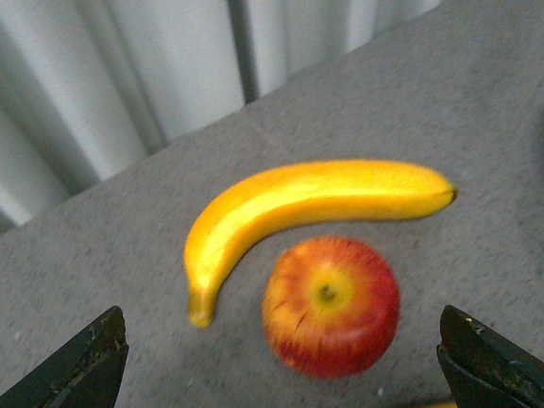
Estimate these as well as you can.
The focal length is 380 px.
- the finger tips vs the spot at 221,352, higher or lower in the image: higher
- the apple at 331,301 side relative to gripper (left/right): right
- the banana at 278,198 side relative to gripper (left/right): right
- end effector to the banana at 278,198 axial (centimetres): 15
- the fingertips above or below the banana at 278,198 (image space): below
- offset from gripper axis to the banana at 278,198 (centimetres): right: 2 and down: 4
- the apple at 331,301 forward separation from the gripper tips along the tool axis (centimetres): 6
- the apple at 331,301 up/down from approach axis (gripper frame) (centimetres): down: 4
